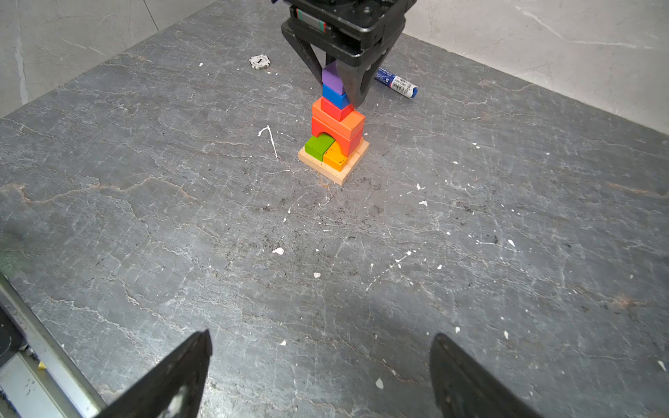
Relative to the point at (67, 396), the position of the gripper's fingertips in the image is higher.
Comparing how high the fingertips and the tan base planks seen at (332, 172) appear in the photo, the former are lower.
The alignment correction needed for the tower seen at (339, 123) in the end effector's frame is 2.6 centimeters right and 4.7 centimeters up.
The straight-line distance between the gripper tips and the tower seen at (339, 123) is 23.3 centimeters.
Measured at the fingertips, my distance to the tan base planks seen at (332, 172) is 24.0 centimeters.
